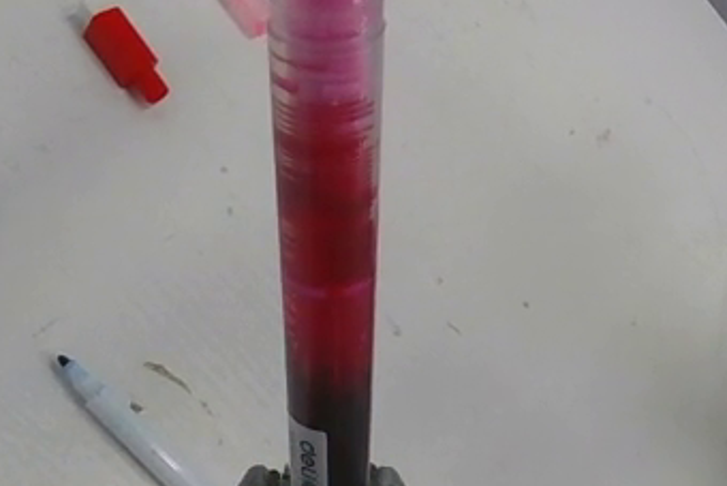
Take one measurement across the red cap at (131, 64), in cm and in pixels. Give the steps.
Physical size ~ 3.7 cm
Edges: (93, 11), (158, 102)
Size in the image = sqrt((158 - 93)**2 + (102 - 11)**2) = 112 px
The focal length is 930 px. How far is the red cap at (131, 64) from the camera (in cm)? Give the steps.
Distance = focal length * physical size / size in the image = 930 * 3.7 / 112 = 30.7 cm
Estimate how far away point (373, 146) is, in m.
0.082
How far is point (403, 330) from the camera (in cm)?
36.0
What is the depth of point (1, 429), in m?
0.263
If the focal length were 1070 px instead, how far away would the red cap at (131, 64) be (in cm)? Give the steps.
Distance = focal length * physical size / size in the image = 1070 * 3.7 / 112 = 35.3 cm
